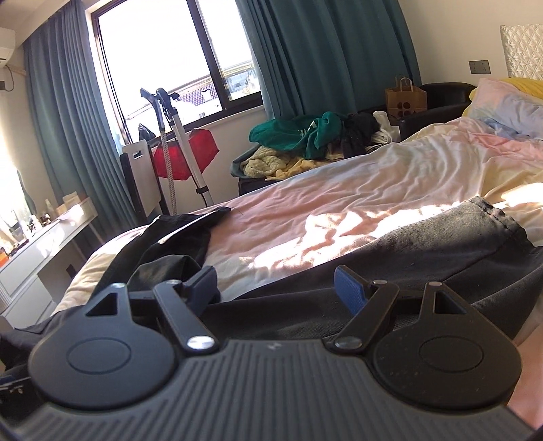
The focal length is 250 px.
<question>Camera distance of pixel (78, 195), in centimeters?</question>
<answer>157.0</answer>
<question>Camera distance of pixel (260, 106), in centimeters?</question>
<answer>166.4</answer>
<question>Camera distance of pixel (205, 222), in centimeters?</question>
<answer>58.4</answer>
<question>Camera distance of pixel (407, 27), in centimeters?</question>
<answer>143.6</answer>
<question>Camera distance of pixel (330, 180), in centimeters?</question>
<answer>61.8</answer>
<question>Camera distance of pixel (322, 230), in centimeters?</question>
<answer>46.2</answer>
